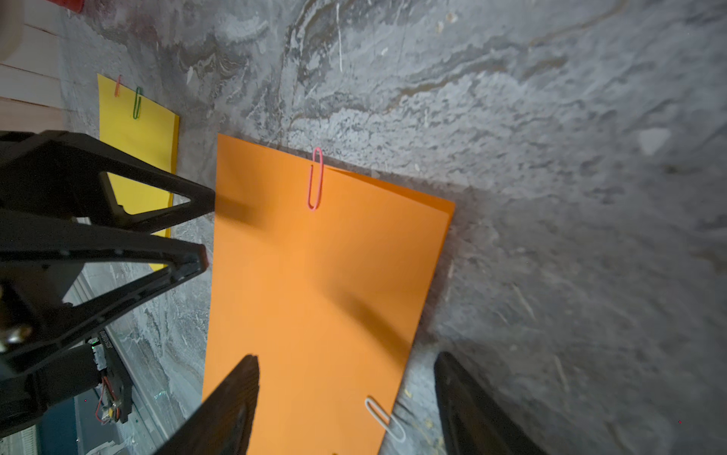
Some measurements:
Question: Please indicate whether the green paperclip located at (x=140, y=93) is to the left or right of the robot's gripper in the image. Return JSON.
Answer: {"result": "left"}

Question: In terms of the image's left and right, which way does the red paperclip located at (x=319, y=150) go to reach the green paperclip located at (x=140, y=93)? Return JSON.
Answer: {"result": "left"}

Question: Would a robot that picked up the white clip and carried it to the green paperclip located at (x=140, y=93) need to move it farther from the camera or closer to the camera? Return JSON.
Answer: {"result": "farther"}

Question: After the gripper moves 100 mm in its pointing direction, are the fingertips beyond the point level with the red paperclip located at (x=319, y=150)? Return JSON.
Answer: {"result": true}

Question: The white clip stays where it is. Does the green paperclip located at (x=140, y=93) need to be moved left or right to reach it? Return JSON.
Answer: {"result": "right"}

